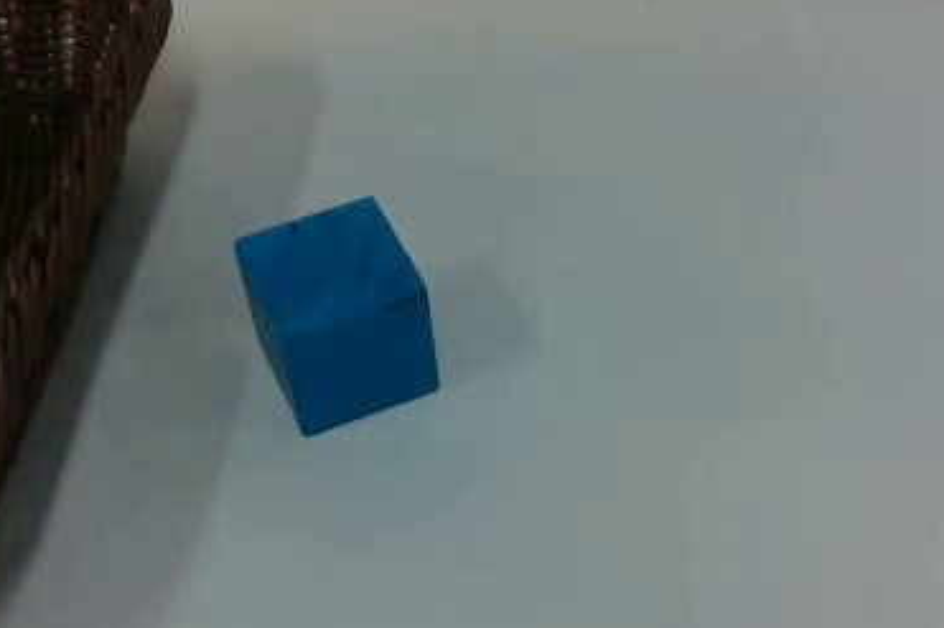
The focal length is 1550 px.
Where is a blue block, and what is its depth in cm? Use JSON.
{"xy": [334, 288], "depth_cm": 48.2}
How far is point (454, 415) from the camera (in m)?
0.512
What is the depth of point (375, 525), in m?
0.484
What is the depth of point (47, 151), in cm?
59.1
